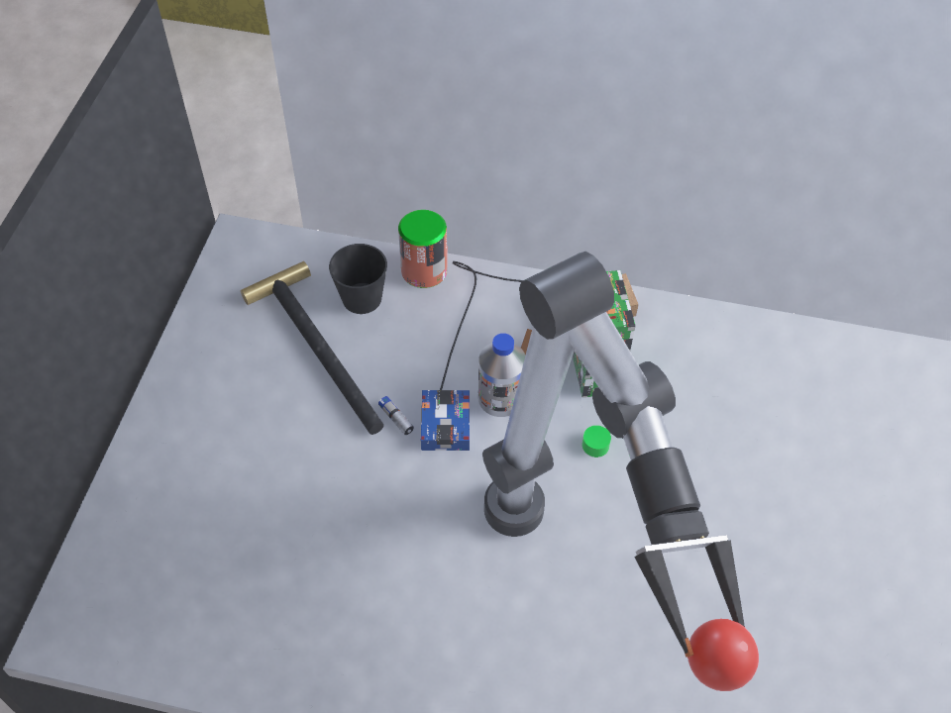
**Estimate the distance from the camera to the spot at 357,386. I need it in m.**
1.66 m.

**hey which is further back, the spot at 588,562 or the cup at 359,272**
The cup at 359,272.

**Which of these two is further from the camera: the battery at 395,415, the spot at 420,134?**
The spot at 420,134.

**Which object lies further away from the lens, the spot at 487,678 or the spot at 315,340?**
The spot at 315,340.

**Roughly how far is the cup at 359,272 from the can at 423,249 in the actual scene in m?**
0.13 m.

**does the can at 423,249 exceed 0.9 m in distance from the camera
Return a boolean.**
True

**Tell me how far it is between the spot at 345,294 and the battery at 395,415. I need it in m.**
0.21 m.

